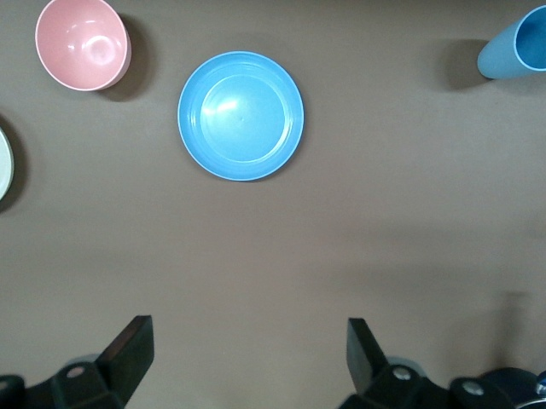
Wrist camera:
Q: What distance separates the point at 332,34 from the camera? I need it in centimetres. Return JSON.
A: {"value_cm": 51.7}
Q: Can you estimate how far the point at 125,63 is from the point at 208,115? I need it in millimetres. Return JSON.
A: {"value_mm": 140}
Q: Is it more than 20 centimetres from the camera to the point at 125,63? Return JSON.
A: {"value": true}
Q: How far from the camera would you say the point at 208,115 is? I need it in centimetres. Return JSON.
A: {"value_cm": 53.3}
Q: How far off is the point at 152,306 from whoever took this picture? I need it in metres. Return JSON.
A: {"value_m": 0.598}
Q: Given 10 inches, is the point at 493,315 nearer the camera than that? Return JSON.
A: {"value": false}
